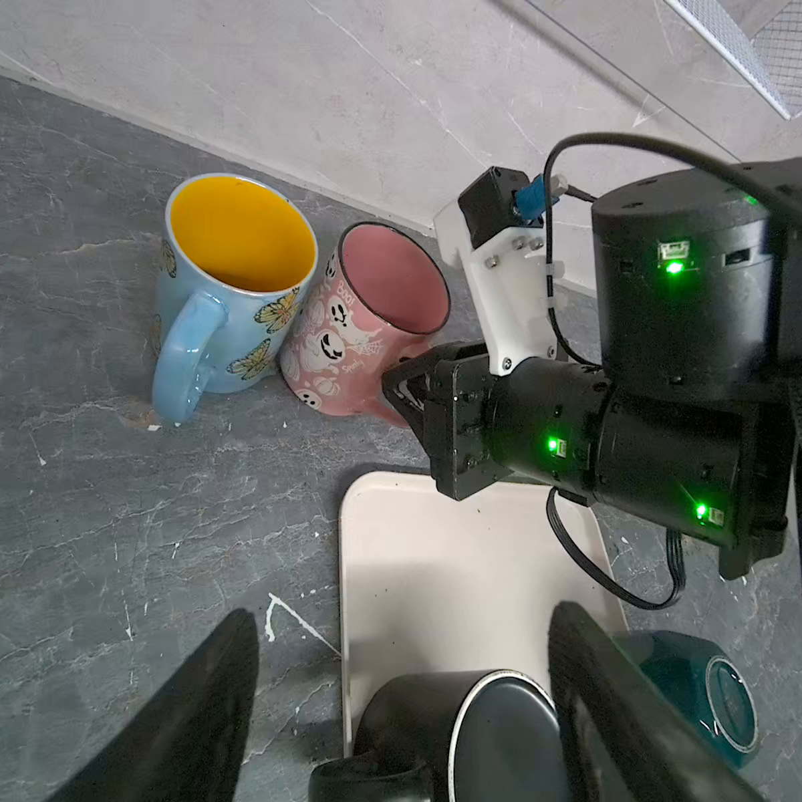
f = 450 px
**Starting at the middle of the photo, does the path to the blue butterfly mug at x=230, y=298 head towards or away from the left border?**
towards

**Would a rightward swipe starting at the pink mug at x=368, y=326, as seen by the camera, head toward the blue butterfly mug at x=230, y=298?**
no

